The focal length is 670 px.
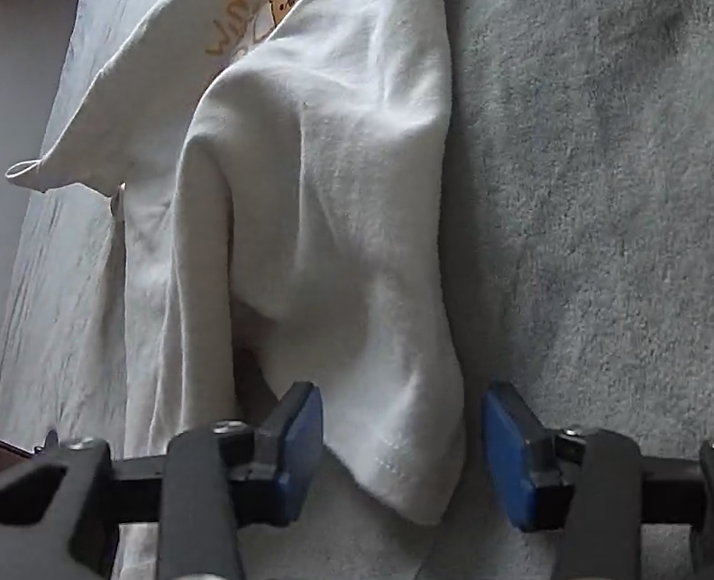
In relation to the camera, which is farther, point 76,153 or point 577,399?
point 76,153

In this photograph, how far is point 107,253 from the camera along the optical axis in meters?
0.56

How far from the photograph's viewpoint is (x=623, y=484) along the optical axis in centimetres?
8.0

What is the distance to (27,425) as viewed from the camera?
31.14 inches

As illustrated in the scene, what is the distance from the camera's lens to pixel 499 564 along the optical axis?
142mm

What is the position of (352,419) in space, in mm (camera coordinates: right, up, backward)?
(-1, -33, -168)

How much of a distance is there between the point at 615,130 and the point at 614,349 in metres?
0.05

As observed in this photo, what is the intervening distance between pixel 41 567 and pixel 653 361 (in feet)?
0.37

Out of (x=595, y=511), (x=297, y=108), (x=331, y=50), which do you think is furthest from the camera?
(x=331, y=50)

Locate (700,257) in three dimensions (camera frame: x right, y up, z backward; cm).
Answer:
(6.6, 0.5, -11.8)

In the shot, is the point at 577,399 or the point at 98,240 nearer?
the point at 577,399

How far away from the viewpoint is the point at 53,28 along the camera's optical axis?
2292mm

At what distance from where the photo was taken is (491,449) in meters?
0.13

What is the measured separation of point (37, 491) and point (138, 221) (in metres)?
0.37

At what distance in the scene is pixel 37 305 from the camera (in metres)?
0.90

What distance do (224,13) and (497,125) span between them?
0.928 ft

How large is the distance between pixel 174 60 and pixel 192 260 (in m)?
0.25

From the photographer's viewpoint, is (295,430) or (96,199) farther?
(96,199)

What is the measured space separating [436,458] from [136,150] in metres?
0.39

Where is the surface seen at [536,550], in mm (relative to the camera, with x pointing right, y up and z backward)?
(37, -56, -131)

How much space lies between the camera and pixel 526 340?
15.3 centimetres

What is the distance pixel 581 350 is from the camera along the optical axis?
139 mm

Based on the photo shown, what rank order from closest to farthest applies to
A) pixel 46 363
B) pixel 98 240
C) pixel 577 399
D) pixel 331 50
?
pixel 577 399 < pixel 331 50 < pixel 98 240 < pixel 46 363
